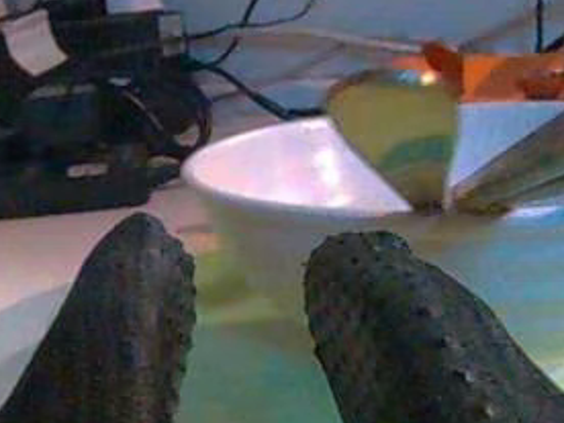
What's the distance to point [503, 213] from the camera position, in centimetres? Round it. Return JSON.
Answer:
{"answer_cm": 17}
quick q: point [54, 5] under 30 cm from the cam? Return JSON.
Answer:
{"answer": false}
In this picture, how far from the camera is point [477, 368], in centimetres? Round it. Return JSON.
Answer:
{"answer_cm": 7}
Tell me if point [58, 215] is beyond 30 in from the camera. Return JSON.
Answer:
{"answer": false}
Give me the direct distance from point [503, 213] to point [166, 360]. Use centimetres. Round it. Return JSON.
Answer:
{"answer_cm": 11}
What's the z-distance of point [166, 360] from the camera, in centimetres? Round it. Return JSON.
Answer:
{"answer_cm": 8}
